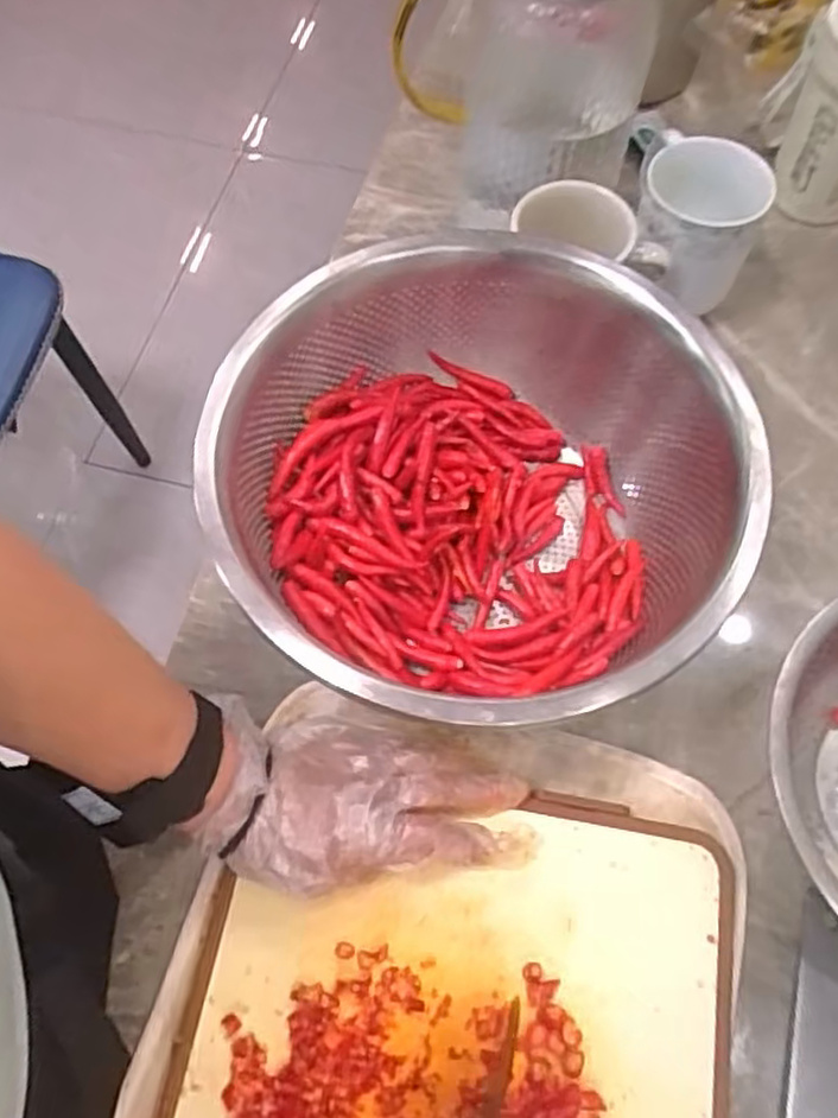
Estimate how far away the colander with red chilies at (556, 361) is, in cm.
47.3
